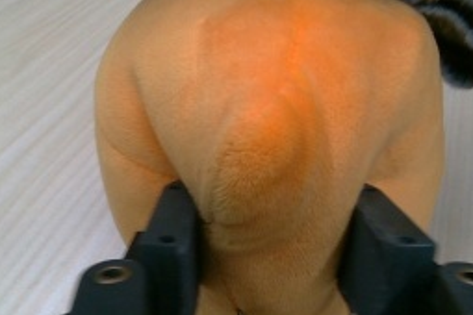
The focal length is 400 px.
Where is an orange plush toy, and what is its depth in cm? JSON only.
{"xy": [268, 93], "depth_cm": 7.3}
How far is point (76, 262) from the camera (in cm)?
18.4
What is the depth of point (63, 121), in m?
0.24
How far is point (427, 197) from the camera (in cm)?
11.6
